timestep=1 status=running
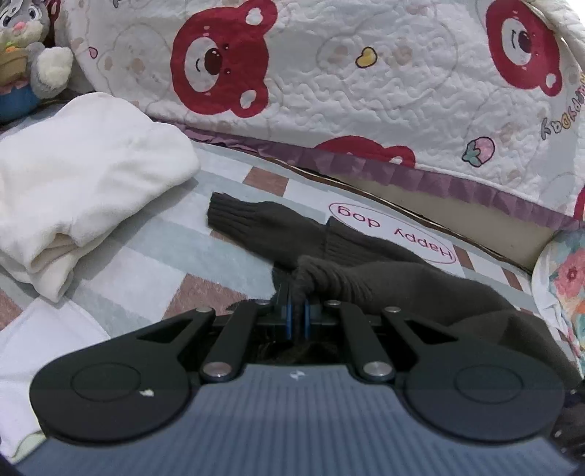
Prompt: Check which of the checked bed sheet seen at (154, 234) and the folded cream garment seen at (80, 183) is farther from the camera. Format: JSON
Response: {"value": "checked bed sheet"}

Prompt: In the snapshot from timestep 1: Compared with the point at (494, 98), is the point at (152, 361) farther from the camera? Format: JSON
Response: {"value": false}

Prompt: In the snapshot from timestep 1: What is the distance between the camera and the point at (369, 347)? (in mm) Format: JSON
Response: {"value_mm": 69}

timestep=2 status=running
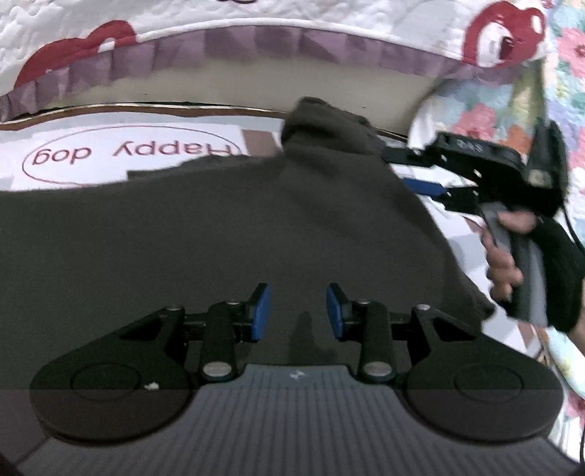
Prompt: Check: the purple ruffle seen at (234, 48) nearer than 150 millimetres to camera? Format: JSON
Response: {"value": false}

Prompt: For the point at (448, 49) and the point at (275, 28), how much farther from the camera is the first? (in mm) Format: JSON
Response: {"value_mm": 47}

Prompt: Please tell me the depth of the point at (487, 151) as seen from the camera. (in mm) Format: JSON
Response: {"value_mm": 171}

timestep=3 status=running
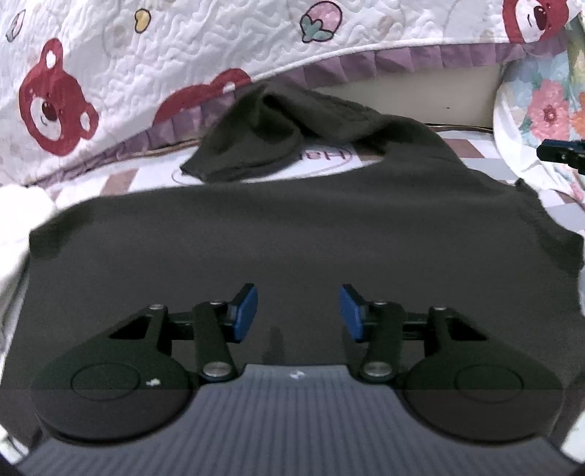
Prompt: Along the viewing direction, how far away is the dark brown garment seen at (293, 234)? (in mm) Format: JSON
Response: {"value_mm": 264}

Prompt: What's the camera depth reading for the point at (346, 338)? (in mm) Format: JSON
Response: {"value_mm": 191}

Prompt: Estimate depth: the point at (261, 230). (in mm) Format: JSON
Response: {"value_mm": 269}

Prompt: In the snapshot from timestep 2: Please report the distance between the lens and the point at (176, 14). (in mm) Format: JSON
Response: {"value_mm": 217}

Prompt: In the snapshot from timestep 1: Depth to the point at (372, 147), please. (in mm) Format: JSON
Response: {"value_mm": 472}

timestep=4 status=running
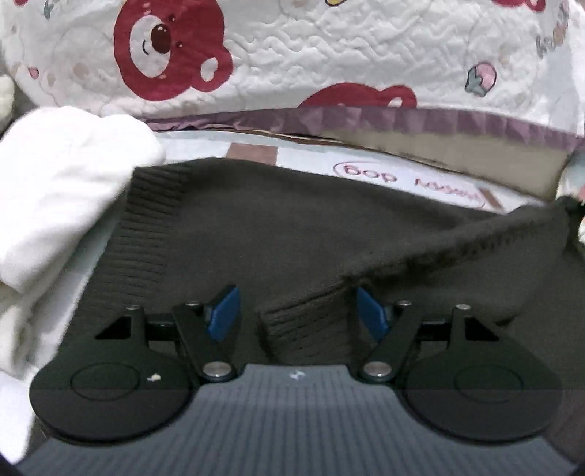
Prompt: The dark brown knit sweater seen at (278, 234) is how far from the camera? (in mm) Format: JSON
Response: {"value_mm": 218}

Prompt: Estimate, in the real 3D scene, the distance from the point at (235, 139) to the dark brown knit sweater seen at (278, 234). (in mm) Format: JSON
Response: {"value_mm": 226}

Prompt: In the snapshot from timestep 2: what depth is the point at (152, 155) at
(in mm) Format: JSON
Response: {"value_mm": 261}

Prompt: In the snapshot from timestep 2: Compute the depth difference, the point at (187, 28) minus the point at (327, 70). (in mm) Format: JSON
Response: {"value_mm": -111}

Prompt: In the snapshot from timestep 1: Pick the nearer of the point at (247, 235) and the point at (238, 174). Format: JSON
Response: {"value": "point at (247, 235)"}

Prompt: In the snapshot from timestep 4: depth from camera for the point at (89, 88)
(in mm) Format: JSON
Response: {"value_mm": 352}

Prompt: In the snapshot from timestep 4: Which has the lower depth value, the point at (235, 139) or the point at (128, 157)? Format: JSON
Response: {"value": "point at (128, 157)"}

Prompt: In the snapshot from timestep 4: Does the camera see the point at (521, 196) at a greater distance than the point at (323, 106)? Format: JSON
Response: {"value": true}

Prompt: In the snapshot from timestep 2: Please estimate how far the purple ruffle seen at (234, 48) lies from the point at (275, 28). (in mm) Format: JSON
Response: {"value_mm": 56}

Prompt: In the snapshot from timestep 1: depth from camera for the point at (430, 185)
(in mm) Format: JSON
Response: {"value_mm": 490}

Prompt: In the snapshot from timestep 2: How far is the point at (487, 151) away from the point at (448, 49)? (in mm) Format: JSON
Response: {"value_mm": 278}

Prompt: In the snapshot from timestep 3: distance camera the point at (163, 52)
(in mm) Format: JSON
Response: {"value_mm": 329}

